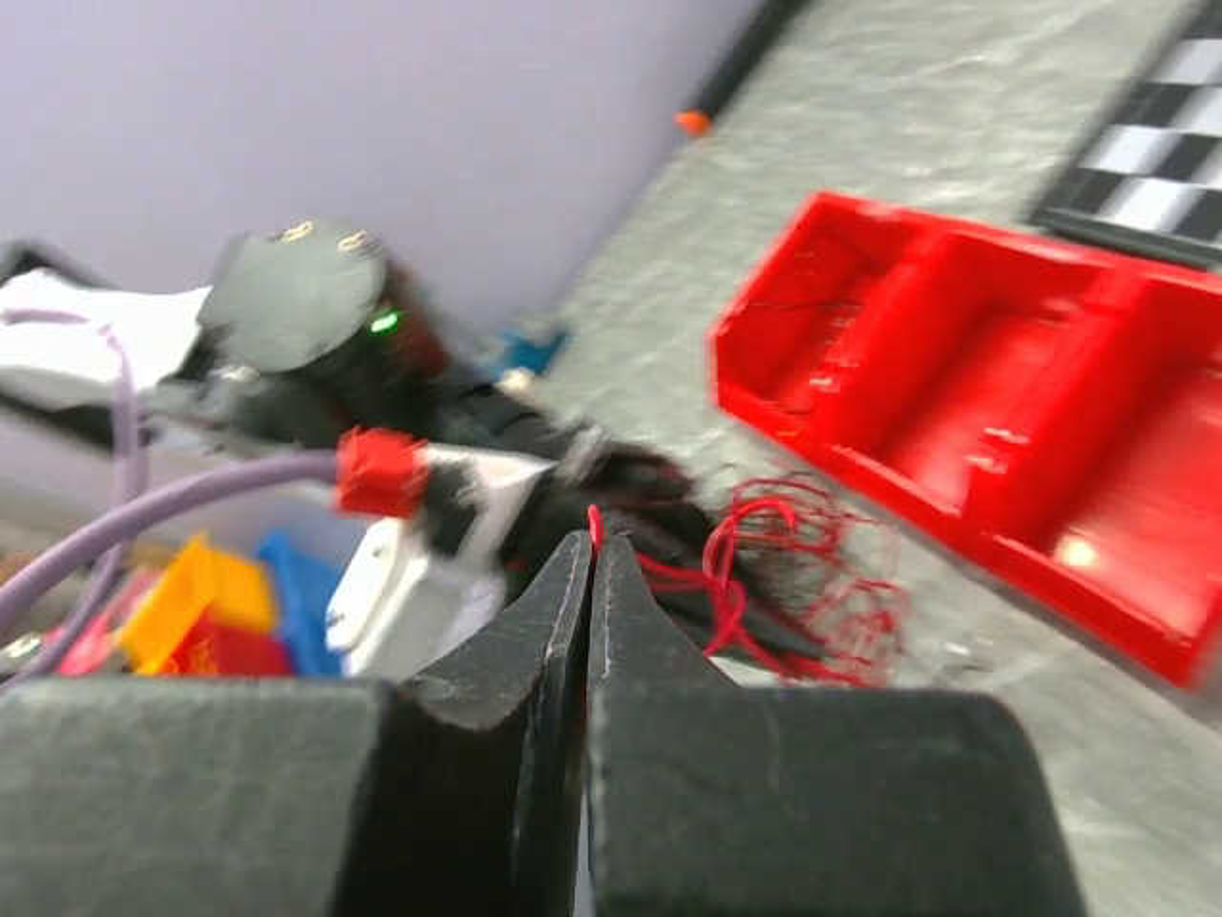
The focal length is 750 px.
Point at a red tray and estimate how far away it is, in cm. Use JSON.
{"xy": [1003, 377], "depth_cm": 49.7}
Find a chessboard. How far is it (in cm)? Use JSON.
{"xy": [1138, 190], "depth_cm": 47.2}
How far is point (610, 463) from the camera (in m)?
0.266
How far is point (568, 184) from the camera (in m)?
0.858
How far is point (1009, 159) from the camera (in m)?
0.570
